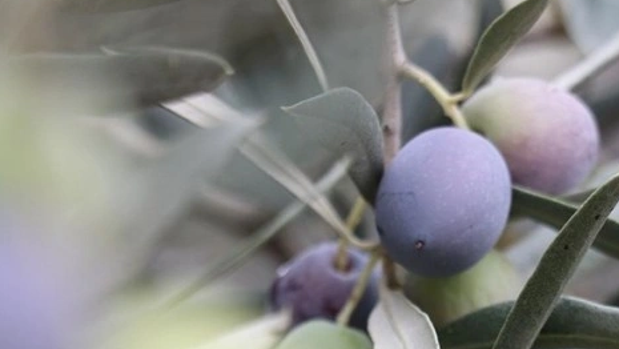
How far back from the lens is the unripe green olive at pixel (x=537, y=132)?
241 millimeters

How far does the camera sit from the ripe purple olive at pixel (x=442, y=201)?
224 millimeters

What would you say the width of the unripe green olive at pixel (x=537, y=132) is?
20 millimeters

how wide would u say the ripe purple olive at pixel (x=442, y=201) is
18 millimeters

